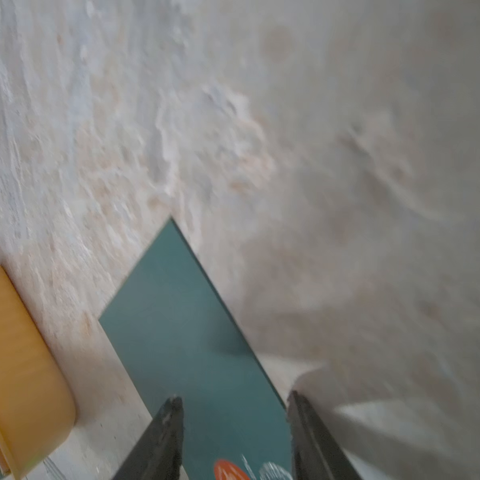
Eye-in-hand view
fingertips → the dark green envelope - 4.3 cm
